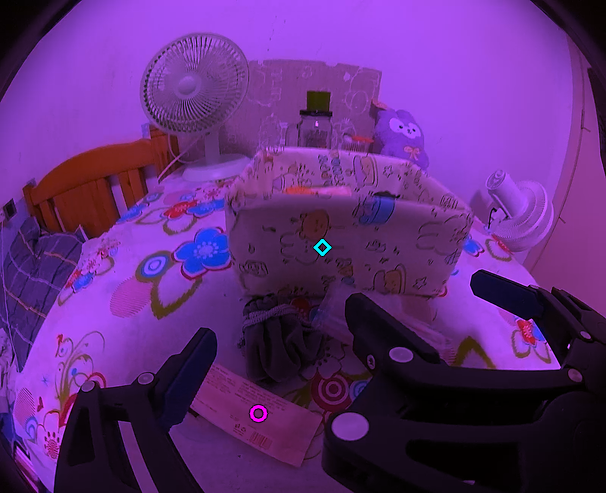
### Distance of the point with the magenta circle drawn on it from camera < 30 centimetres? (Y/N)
Y.

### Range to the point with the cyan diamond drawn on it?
The point with the cyan diamond drawn on it sits about 16.5 centimetres away.

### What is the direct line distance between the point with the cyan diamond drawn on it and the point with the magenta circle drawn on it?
Around 12.1 centimetres, point to point.

